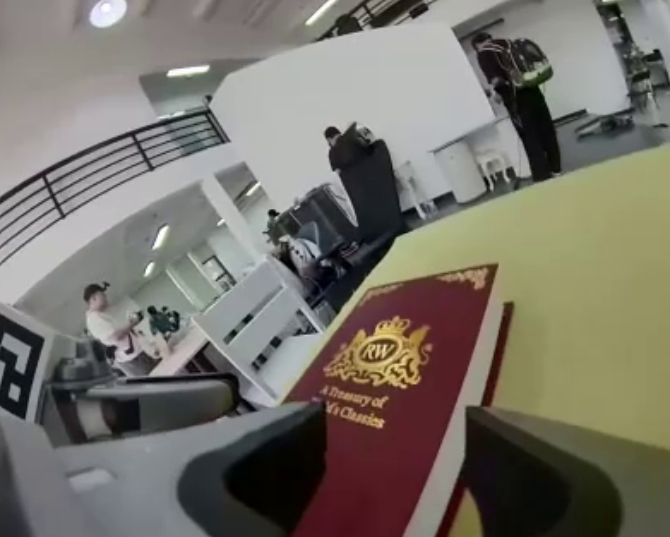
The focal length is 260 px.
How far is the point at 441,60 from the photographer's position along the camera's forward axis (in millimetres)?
2310

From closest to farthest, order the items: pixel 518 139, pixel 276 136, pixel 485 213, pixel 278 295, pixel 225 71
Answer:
pixel 485 213
pixel 278 295
pixel 518 139
pixel 276 136
pixel 225 71

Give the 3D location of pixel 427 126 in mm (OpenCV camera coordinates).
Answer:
(1059, -1759, 2804)

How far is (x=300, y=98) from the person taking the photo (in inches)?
131.84

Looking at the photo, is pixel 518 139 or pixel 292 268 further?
pixel 518 139

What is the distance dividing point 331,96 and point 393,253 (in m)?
3.440

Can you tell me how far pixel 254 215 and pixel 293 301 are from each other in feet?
23.650

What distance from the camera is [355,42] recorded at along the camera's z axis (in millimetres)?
2608

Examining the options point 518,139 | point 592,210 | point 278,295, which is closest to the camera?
point 592,210

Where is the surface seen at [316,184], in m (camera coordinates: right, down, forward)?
(-0.318, -1.315, 4.045)

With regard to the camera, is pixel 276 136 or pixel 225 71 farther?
pixel 225 71

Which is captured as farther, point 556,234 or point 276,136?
point 276,136

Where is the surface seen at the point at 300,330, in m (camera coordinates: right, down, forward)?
(-0.219, 0.381, 1.611)

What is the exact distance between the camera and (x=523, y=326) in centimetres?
19.2

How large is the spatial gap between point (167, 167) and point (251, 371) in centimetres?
403.4

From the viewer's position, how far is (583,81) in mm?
2678

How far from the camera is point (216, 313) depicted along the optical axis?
0.816 m

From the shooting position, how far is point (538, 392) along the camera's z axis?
0.138 metres

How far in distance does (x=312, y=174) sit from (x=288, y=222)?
82.7 centimetres

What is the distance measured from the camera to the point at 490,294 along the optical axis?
0.612ft

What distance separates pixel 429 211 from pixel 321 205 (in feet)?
4.758

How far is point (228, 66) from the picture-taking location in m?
5.264

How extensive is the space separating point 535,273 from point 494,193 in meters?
2.735
